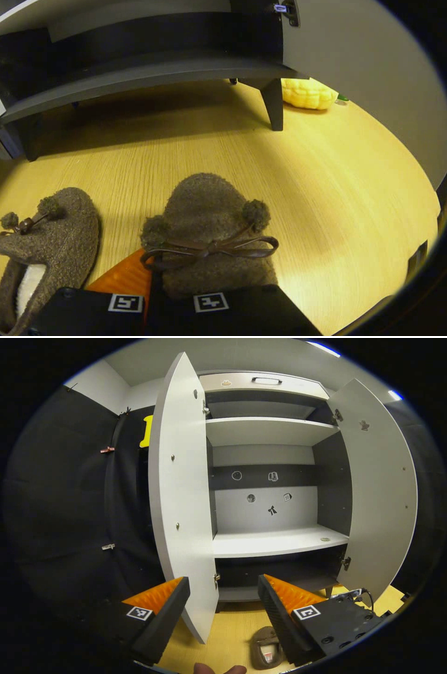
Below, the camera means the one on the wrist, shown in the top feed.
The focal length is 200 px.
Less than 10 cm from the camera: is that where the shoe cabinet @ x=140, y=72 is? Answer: No.
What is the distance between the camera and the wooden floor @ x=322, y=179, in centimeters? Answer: 25.5 cm.
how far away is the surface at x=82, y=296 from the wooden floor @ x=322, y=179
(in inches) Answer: 11.3 in.
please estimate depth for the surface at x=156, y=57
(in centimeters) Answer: 30.5 cm.
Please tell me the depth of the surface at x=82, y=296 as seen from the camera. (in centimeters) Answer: 5.2 cm.
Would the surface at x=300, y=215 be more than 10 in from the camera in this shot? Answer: No.
